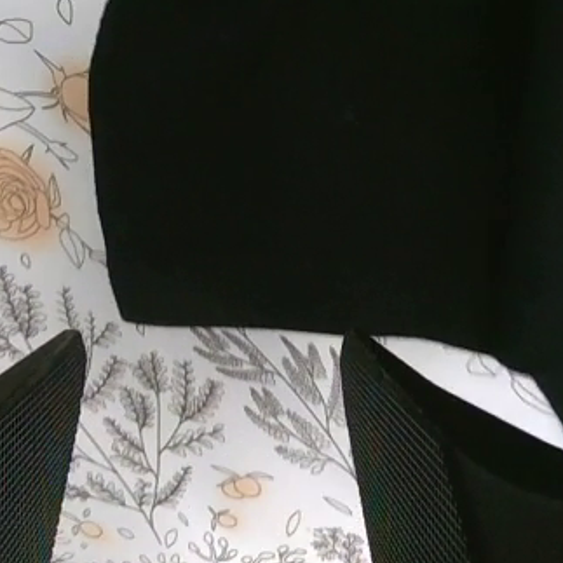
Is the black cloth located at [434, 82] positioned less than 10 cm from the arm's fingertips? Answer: Yes
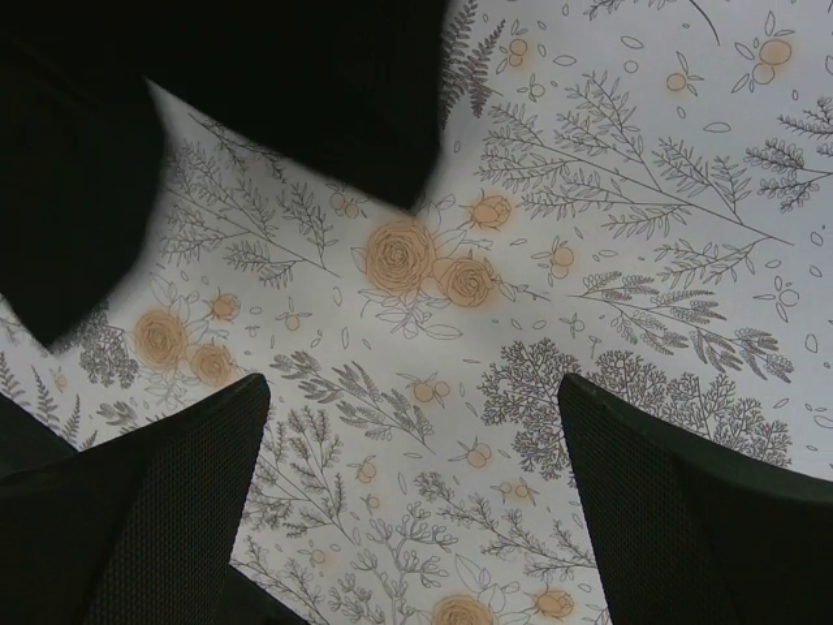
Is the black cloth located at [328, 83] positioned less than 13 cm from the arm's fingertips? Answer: No
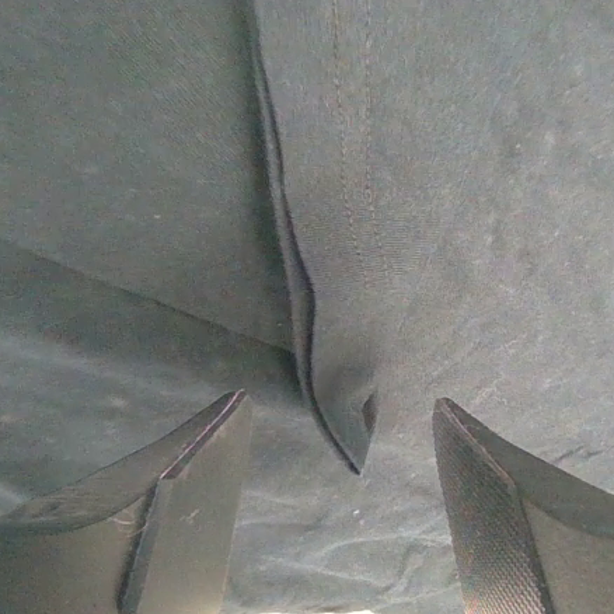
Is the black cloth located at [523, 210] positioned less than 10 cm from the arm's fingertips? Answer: Yes
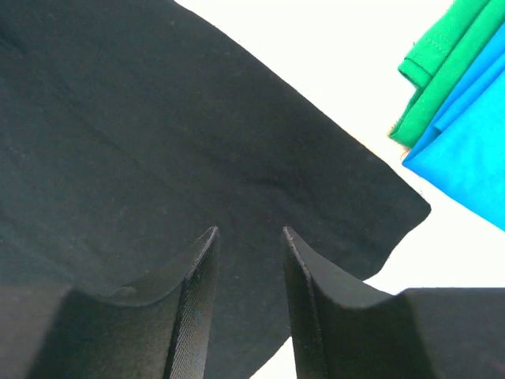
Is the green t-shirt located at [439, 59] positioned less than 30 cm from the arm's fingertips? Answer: Yes
